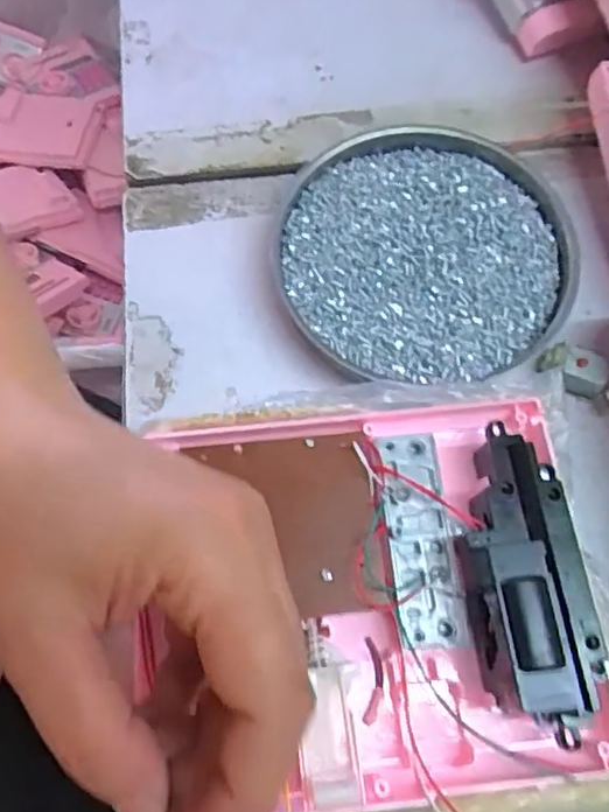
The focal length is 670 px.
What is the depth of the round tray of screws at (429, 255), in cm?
31.1
